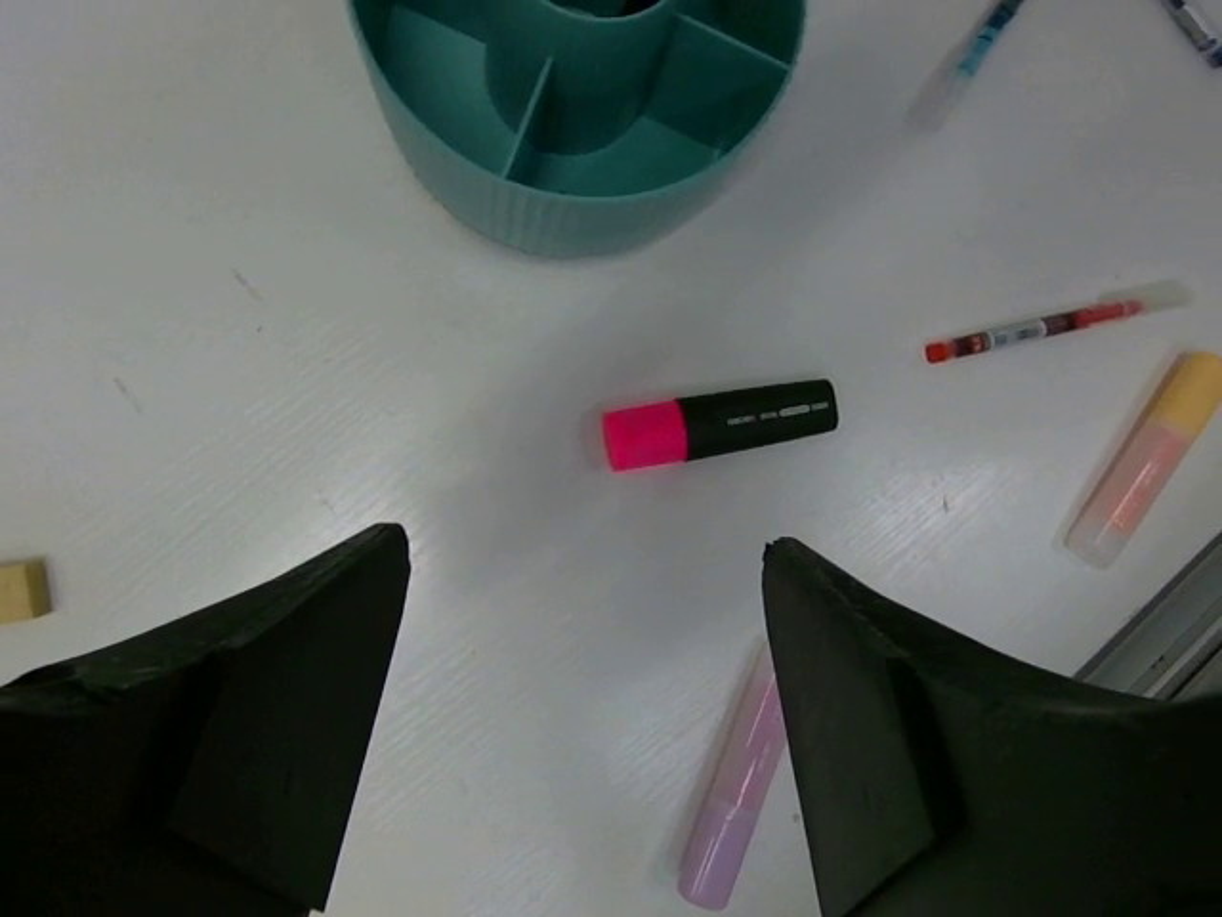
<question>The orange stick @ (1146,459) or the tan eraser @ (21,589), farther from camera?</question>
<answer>the orange stick</answer>
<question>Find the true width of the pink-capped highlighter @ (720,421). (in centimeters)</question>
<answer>approximately 2.7 cm</answer>
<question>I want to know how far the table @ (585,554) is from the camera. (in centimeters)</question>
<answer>approximately 32.9 cm</answer>
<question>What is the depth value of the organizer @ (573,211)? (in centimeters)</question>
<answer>approximately 24.4 cm</answer>
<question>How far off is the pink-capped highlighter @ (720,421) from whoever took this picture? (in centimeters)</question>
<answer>approximately 32.3 cm</answer>
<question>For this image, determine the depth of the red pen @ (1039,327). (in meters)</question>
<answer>approximately 0.355 m</answer>
